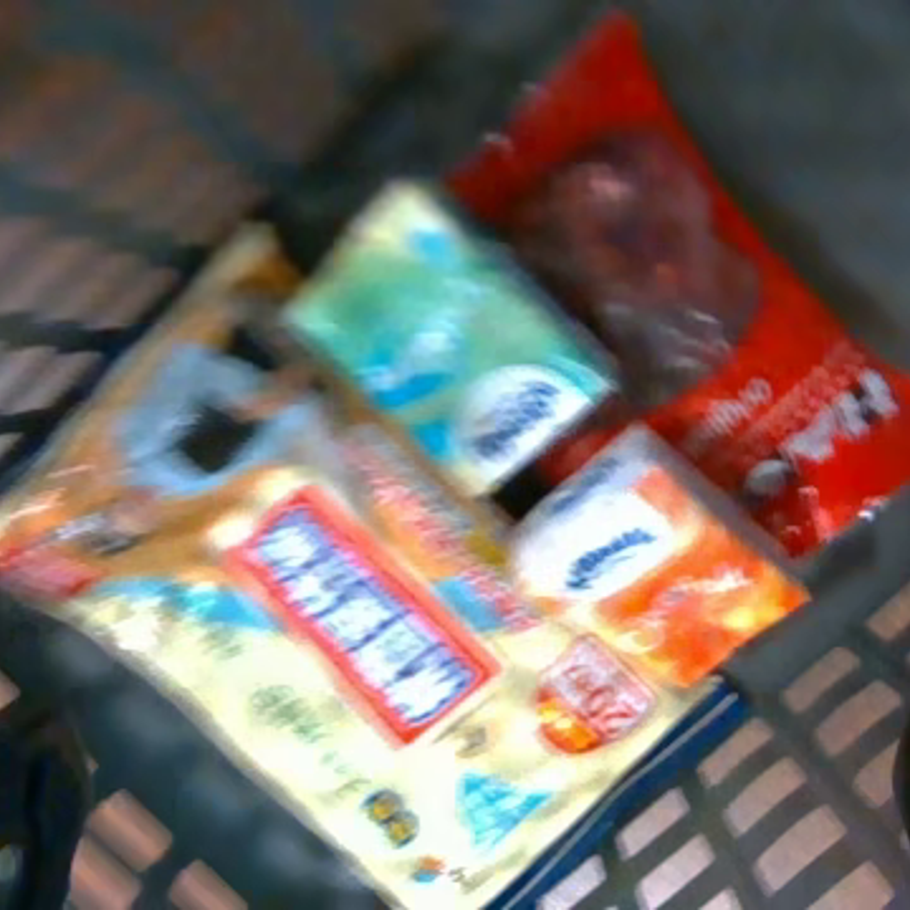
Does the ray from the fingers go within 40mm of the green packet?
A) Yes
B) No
A) Yes
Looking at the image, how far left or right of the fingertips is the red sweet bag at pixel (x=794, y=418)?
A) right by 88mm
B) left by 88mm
A) right by 88mm
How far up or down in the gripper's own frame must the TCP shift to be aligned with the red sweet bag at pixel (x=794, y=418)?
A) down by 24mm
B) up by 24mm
A) down by 24mm
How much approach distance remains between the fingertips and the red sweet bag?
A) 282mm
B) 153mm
B) 153mm
